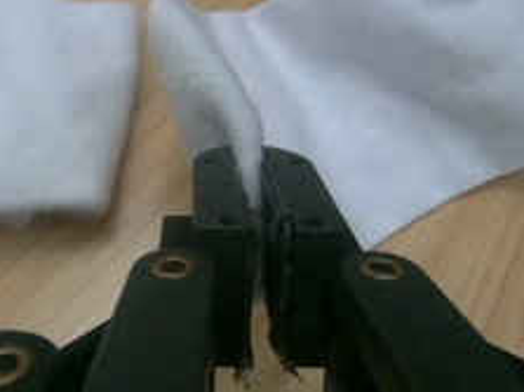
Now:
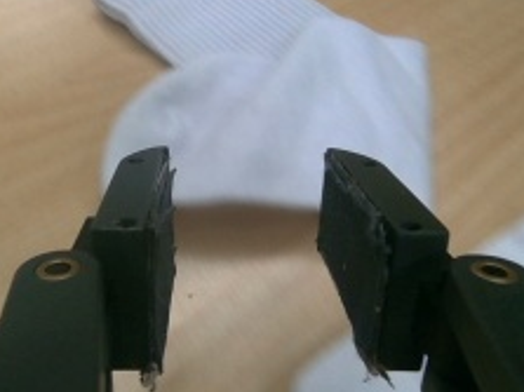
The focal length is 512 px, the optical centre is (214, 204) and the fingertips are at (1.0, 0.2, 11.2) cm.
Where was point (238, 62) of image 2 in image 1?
out of view
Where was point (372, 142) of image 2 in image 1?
[31, 128]
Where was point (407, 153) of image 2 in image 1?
[72, 135]
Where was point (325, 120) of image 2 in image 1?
out of view
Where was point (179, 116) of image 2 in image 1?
out of view
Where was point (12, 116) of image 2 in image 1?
out of view
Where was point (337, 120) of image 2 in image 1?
out of view
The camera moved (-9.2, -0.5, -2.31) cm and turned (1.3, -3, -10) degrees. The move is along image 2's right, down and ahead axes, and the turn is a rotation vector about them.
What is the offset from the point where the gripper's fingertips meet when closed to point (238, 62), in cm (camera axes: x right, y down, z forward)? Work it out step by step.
Match in image 1: out of view, so can't triangulate
Estimated depth ≈ 19.7 cm
Right of the camera = (x - centre x) × depth / focal length = (238 - 214) × 19.7 / 512 = 0.9 cm
Down from the camera = (y - centre y) × depth / focal length = (62 - 204) × 19.7 / 512 = -5.5 cm
Offset = (right, down, depth) - fingertips = (0.9, -5.5, 19.7) - (1.0, 0.2, 11.2) = (-0.1, -5.7, 8.5) cm
Is that point where the fingertips would close? no
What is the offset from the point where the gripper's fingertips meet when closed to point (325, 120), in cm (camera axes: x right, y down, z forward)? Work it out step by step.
Match in image 1: out of view, so can't triangulate
Estimated depth ≈ 18.5 cm
Right of the camera = (x - centre x) × depth / focal length = (325 - 214) × 18.5 / 512 = 4.0 cm
Down from the camera = (y - centre y) × depth / focal length = (120 - 204) × 18.5 / 512 = -3.0 cm
Offset = (right, down, depth) - fingertips = (4.0, -3.0, 18.5) - (1.0, 0.2, 11.2) = (3.0, -3.2, 7.3) cm
Is that point where the fingertips would close? no
